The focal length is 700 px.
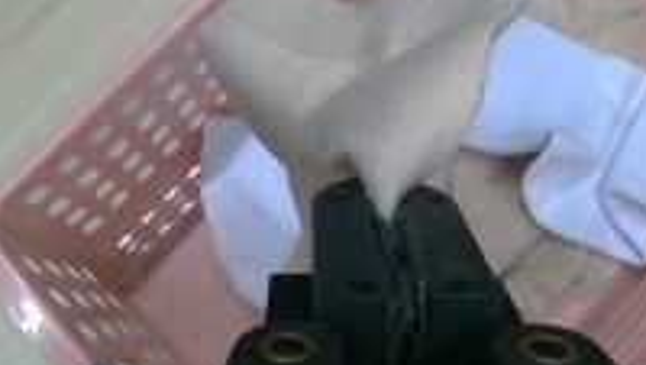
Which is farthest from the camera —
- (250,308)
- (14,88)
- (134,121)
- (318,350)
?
(14,88)

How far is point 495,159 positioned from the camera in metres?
0.282

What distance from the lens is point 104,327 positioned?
0.800ft

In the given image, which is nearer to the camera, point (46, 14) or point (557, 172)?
point (557, 172)

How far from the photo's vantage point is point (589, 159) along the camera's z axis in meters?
0.271

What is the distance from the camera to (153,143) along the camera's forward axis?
0.908 feet

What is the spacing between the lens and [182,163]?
0.302 meters

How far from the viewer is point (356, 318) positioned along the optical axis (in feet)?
0.268

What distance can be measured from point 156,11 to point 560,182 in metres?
0.197

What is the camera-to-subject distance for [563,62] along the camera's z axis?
0.956ft

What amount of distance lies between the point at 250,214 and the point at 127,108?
0.216 feet

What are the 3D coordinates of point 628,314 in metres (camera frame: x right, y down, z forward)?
(0.124, 0.054, 0.283)

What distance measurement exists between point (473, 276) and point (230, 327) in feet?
0.725

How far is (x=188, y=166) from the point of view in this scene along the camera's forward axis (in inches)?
12.03

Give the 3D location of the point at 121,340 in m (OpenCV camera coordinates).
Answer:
(-0.072, 0.056, 0.246)

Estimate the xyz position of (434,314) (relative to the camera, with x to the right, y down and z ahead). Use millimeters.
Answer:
(13, 15, 81)

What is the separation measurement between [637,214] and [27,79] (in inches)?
10.81

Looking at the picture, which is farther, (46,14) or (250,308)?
(46,14)

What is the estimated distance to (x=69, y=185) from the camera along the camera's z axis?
9.89 inches

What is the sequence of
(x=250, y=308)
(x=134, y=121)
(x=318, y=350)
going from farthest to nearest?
(x=250, y=308) → (x=134, y=121) → (x=318, y=350)

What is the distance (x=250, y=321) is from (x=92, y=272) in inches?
2.65

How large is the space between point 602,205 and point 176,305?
0.587ft
